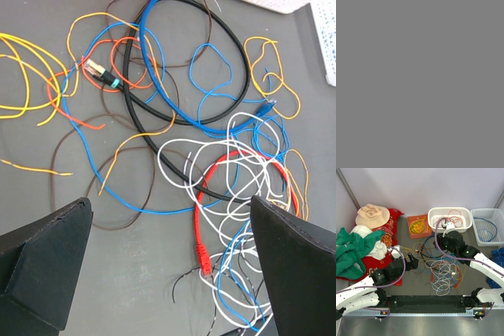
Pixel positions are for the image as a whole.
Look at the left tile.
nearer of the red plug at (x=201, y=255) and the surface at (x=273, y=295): The surface at (x=273, y=295).
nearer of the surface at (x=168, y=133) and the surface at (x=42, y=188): The surface at (x=42, y=188).
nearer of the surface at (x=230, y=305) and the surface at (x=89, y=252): The surface at (x=89, y=252).
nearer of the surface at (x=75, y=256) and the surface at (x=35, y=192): The surface at (x=75, y=256).
